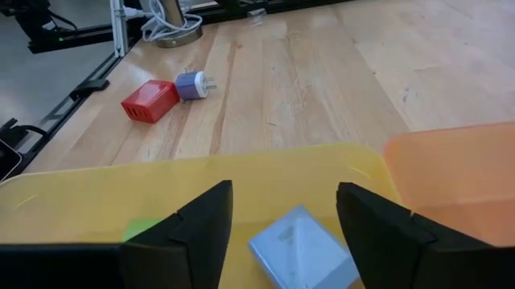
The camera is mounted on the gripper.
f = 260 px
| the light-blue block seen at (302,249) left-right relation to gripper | Right |
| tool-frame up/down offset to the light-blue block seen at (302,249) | Down: 0.057 meters |
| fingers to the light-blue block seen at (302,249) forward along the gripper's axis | 0.028 meters |
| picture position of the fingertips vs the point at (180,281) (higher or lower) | Higher |
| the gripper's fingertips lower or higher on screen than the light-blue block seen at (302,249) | Higher |
